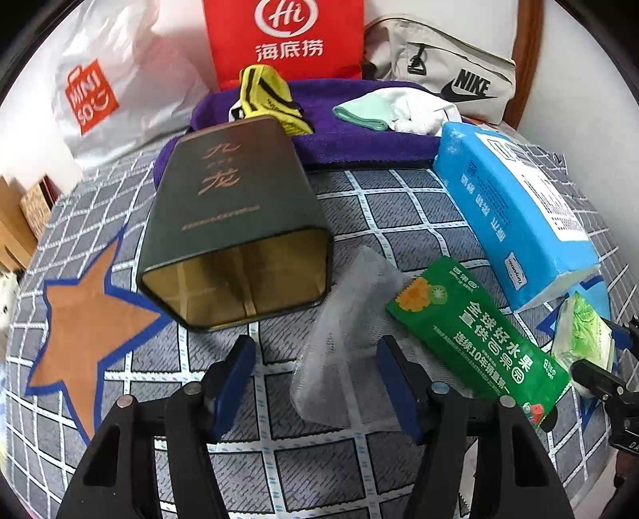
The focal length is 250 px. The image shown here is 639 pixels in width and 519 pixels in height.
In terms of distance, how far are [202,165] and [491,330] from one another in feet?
0.58

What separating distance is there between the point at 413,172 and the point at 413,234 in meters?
0.08

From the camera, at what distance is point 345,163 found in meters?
0.20

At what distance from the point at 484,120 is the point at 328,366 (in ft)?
1.75

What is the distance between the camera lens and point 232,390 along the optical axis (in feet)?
0.25

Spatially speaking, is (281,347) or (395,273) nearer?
(281,347)

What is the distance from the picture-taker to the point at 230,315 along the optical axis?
116mm

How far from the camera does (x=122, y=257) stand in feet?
0.48

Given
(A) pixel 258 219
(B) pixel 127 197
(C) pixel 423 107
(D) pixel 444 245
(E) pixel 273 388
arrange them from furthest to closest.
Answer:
(C) pixel 423 107 > (B) pixel 127 197 > (D) pixel 444 245 > (E) pixel 273 388 > (A) pixel 258 219

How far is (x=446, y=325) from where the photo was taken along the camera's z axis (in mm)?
115

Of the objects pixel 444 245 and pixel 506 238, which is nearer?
pixel 506 238

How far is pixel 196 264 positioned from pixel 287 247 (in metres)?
0.03

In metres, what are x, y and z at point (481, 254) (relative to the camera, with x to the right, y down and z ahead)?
(0.121, -0.006, 0.154)

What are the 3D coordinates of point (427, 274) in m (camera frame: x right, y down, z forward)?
(0.063, 0.008, 0.133)

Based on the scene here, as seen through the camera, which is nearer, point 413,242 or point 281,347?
point 281,347

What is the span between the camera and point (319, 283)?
115 mm

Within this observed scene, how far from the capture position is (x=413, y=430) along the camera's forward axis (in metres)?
0.06

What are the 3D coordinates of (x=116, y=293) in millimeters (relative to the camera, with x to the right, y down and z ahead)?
(-143, 21, 128)

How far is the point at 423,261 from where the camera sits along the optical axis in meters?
0.15

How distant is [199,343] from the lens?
115 millimetres

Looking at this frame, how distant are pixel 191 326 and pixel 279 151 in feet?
0.33

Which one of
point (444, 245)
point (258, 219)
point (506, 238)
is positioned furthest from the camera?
point (444, 245)

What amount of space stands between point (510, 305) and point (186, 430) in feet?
0.61
